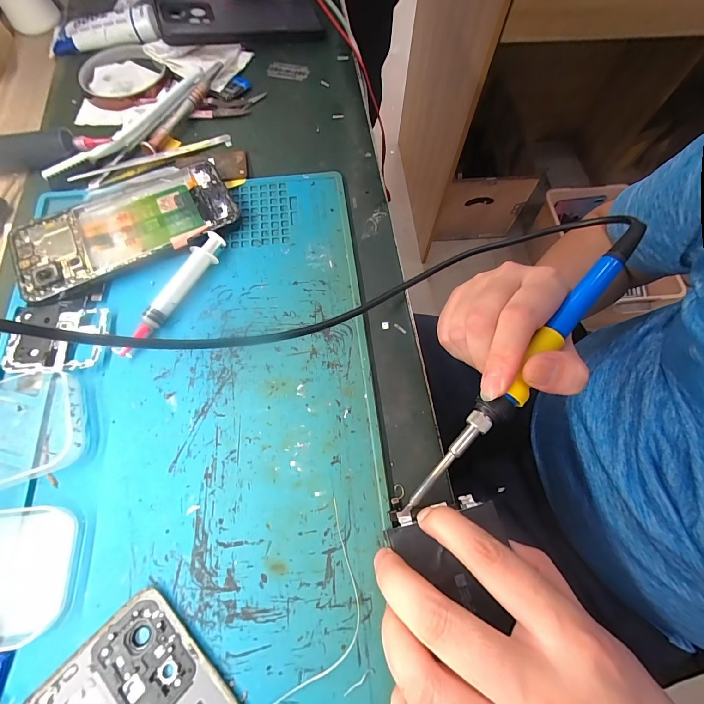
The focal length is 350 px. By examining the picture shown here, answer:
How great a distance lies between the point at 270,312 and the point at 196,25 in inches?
13.85

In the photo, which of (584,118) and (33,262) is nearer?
(33,262)

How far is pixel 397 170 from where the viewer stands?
143.9cm

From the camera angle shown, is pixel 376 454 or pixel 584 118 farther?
pixel 584 118

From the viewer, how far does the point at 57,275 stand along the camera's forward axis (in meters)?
0.245

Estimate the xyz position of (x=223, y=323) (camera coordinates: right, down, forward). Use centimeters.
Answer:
(-9.1, -2.0, 24.6)

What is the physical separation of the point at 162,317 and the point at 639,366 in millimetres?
402

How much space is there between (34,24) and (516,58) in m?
1.193

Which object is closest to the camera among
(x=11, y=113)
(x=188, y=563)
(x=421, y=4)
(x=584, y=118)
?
(x=188, y=563)

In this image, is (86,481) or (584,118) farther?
(584,118)

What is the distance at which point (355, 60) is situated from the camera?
0.354 metres

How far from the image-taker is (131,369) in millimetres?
234

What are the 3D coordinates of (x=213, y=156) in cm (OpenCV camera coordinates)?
(-12.2, -17.1, 30.4)

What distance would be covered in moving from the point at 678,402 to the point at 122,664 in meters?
0.407

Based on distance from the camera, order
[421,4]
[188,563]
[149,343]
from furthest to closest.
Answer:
[421,4] → [188,563] → [149,343]

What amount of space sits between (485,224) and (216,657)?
48.37 inches

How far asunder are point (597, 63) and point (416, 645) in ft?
5.385

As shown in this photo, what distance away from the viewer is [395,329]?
0.246 metres

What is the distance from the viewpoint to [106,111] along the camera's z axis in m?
0.331

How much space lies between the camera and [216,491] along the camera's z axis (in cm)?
20.6

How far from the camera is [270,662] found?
0.176m

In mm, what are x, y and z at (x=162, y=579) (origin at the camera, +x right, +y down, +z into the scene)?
(-103, 124, 189)

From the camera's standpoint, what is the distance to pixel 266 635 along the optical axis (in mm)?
181
